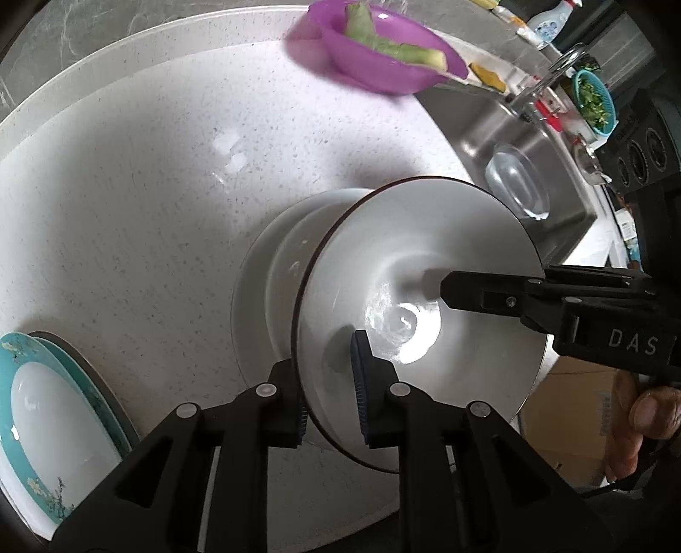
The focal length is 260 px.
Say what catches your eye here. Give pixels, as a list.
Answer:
- tabletop [149, 191]

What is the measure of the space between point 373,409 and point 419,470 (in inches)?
1.09

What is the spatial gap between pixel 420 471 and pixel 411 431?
1.3 centimetres

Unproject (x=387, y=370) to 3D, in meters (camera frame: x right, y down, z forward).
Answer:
(0.018, 0.034, 0.090)

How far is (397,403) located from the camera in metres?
0.070

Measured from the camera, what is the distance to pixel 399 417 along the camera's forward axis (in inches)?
2.68

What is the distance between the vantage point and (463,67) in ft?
1.093

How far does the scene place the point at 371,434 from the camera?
0.209 ft

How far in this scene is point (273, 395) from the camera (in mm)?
74

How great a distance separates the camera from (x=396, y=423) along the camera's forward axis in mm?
66

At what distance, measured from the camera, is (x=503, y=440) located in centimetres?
5.1

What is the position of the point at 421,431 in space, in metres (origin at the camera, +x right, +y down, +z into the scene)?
(0.022, 0.040, 0.057)

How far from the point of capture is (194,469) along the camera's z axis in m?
0.048
